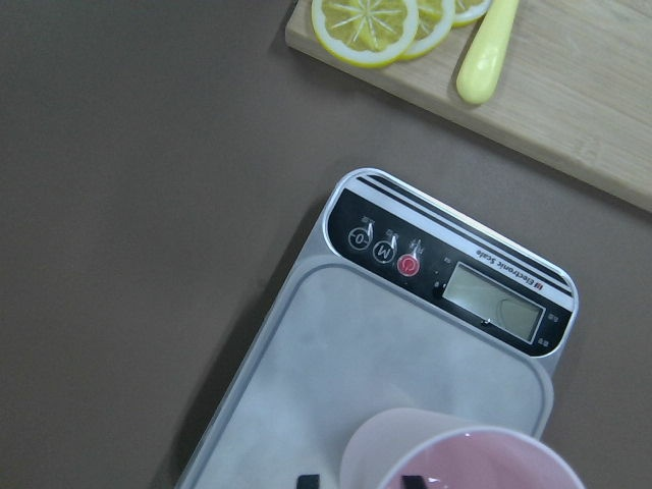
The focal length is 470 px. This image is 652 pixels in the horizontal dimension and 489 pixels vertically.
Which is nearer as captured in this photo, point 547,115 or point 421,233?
point 421,233

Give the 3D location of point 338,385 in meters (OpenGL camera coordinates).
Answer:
(0.006, -0.064, -0.220)

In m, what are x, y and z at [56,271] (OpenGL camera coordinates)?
(-0.140, -0.013, -0.245)

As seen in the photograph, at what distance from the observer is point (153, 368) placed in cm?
24.6

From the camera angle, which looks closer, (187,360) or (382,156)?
(187,360)

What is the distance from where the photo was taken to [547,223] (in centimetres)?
28.4

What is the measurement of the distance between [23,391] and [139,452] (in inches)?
2.56

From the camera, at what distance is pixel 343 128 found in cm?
27.5

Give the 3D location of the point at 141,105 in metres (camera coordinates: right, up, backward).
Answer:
(-0.102, 0.078, -0.262)

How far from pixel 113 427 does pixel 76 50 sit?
0.20 m

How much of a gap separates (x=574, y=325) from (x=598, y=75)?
0.15 m

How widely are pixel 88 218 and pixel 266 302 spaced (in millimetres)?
104

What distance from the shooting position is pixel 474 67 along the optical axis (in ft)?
0.86

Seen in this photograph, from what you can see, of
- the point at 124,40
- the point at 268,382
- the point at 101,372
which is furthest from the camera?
the point at 124,40

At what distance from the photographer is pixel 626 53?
0.941ft

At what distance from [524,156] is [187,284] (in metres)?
0.21

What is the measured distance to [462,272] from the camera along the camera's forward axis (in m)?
0.25

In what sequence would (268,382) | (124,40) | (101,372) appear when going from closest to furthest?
(268,382)
(101,372)
(124,40)

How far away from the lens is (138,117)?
26.1 cm

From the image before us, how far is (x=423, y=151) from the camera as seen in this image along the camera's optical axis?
28.0 cm

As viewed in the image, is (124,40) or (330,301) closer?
(330,301)

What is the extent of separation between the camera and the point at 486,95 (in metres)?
0.26

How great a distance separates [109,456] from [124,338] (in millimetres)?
59
